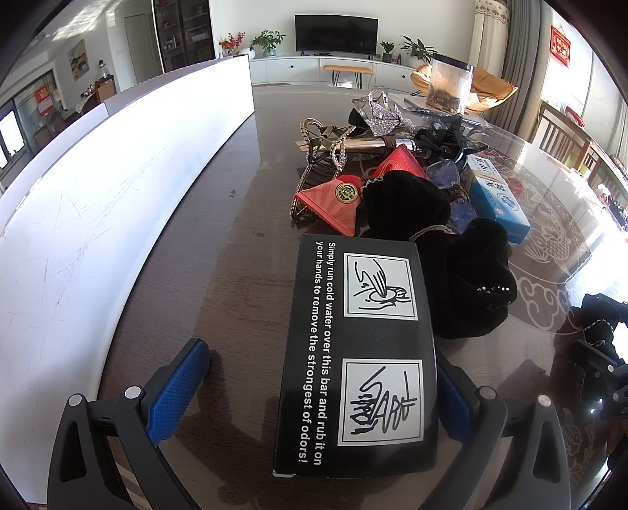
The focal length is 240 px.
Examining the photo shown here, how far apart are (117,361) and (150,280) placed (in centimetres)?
6.1

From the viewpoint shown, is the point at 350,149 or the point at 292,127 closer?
the point at 350,149

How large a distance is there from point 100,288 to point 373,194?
17.7cm

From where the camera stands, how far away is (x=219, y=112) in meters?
0.216

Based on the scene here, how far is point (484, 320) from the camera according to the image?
90 mm

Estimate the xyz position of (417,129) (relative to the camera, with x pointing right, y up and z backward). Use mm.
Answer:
(124, 162, -219)

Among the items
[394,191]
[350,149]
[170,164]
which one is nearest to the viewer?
[394,191]

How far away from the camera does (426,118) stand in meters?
0.321

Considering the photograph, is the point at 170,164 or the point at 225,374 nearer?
the point at 225,374

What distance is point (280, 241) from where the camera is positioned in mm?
158

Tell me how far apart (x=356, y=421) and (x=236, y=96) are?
0.349 meters

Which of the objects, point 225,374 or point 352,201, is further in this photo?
point 352,201

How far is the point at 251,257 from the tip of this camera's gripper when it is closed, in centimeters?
6.1

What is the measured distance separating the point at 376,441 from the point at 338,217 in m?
0.125

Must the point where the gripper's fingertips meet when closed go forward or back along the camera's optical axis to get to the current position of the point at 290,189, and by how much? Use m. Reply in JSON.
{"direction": "forward", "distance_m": 0.059}

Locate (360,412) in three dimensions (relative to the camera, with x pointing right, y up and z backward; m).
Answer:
(0.017, -0.045, -0.067)

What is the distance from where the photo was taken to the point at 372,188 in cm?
13.9

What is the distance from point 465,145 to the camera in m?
0.178

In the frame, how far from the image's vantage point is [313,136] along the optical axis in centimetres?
15.3

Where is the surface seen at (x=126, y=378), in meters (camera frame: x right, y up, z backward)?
(-0.108, -0.063, -0.104)

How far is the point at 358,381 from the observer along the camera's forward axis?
0.072 metres

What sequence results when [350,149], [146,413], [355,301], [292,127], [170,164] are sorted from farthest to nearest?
[292,127] > [350,149] > [170,164] > [355,301] > [146,413]

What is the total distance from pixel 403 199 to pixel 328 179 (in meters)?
0.071

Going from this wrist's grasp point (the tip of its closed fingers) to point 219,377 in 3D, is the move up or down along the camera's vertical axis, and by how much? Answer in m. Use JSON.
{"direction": "down", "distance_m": 0.019}

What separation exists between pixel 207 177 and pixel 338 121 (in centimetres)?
19.4

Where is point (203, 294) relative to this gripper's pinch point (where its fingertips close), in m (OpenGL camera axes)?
(-0.063, 0.021, -0.006)

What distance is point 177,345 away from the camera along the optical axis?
0.118 metres
